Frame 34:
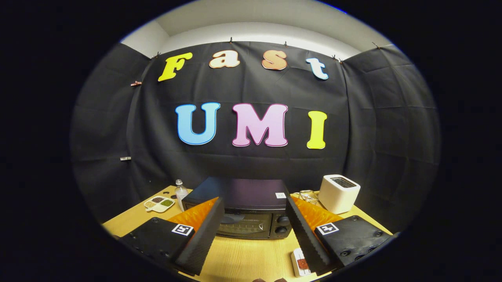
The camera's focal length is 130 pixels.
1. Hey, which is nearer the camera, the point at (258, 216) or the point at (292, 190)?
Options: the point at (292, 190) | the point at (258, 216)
the point at (258, 216)
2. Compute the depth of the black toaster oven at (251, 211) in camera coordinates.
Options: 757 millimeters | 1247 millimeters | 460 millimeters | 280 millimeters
280 millimeters
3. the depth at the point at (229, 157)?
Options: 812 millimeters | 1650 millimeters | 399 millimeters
812 millimeters
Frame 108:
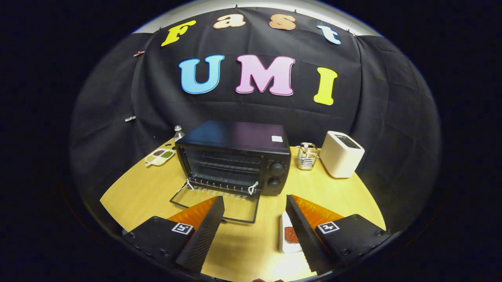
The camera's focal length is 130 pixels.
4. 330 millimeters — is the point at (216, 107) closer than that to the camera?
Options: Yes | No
No
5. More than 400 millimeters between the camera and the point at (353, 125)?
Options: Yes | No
Yes
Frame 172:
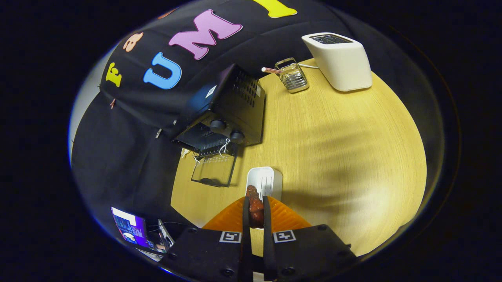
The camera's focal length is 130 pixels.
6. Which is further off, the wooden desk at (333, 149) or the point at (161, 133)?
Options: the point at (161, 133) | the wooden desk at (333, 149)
the point at (161, 133)
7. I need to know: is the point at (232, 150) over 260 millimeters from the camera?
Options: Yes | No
Yes
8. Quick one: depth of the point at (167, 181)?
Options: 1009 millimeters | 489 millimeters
1009 millimeters
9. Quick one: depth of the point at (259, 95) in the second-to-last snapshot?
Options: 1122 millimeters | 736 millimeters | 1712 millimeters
736 millimeters
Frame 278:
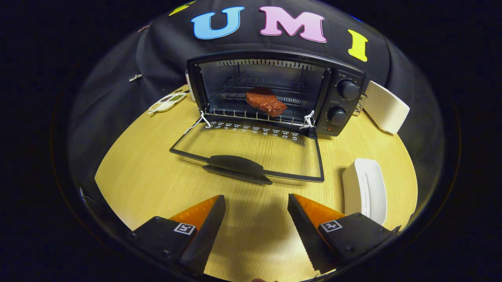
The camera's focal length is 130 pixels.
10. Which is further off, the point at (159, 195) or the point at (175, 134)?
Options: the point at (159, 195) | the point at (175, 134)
the point at (175, 134)
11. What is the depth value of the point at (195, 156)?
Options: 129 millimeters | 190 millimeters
190 millimeters
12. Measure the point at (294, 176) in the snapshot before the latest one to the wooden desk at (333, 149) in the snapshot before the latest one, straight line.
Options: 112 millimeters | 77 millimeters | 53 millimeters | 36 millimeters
112 millimeters
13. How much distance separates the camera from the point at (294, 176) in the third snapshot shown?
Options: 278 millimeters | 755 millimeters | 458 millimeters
278 millimeters
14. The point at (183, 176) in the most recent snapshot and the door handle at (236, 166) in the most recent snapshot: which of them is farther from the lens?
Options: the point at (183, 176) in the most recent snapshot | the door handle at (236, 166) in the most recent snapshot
the point at (183, 176) in the most recent snapshot
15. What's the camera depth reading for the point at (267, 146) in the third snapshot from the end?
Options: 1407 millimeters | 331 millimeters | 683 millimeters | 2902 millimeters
331 millimeters
